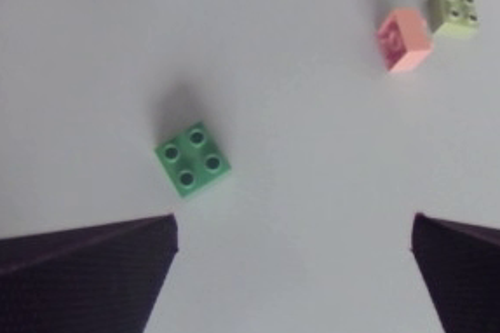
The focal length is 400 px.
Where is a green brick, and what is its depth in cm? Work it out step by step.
Location: (189, 154)
Opposite edges: (177, 134), (207, 183)
Apparent size = sqrt((207 - 177)^2 + (183 - 134)^2) = 57 px
Physical size: about 3.1 cm
Distance = focal length * physical size / apparent size = 400 * 3.1 / 57 = 21.8 cm
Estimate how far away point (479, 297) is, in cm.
6.9
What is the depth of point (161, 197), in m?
0.21
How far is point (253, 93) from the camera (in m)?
0.24
